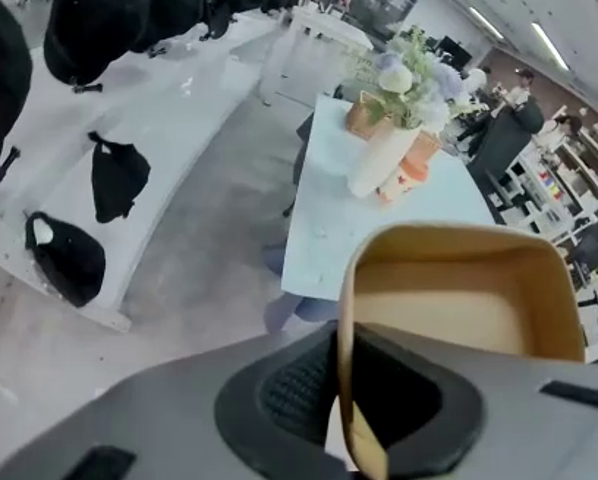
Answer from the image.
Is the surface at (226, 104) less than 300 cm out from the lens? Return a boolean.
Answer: True
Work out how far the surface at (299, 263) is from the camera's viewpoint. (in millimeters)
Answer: 352 mm.
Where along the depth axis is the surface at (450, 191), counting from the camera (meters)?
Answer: 0.645 m.
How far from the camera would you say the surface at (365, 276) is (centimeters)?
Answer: 15.3 cm.
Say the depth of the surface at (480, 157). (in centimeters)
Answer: 100.8 cm.
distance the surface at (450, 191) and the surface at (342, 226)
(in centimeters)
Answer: 51.6 cm.
